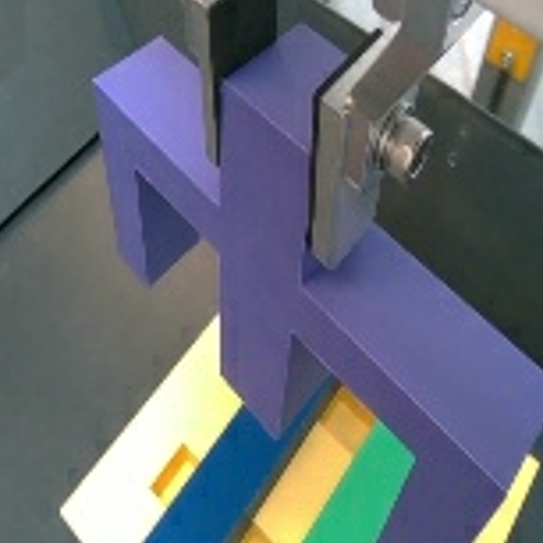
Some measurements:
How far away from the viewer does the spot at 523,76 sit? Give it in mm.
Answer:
~426 mm
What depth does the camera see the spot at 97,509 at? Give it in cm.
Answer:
~35.4 cm
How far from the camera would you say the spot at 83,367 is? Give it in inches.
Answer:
~18.1 in
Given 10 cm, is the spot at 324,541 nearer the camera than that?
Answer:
no
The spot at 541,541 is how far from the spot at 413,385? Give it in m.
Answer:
~0.343 m
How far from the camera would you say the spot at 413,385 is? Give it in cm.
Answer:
~13.9 cm
